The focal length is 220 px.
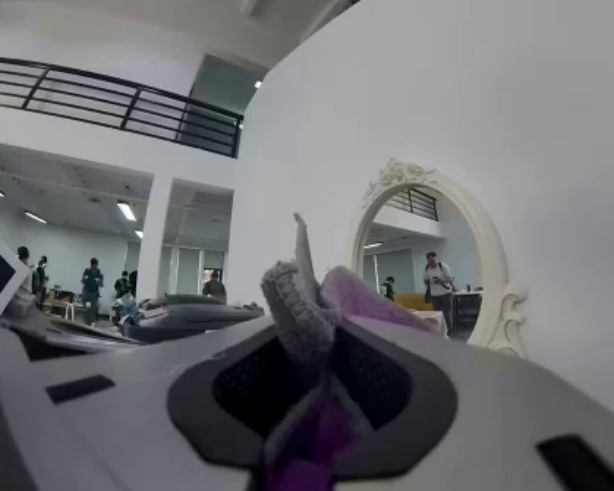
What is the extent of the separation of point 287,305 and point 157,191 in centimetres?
276.5

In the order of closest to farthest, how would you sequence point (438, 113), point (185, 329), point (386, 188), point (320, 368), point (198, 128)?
point (320, 368)
point (438, 113)
point (386, 188)
point (185, 329)
point (198, 128)

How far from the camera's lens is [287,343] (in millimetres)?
88

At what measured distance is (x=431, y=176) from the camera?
0.557 m

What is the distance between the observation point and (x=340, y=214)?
35.55 inches

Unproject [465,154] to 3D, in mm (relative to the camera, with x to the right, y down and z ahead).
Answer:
(415, -224, 470)

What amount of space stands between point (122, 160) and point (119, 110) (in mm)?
867

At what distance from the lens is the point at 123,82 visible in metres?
2.052

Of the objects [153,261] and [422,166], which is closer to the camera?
[422,166]

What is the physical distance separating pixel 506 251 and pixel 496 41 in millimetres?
589

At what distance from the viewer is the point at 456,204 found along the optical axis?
0.498m

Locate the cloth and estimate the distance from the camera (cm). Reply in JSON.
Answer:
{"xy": [311, 320], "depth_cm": 8.4}

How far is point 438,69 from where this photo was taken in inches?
20.04

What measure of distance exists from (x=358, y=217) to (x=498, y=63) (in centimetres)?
67.1

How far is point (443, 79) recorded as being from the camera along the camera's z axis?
50.1 cm

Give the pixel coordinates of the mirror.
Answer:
(428,267)

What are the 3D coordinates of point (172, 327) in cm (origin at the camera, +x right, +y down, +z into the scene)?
(-58.6, 37.5, 89.5)

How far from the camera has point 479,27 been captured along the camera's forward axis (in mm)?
363
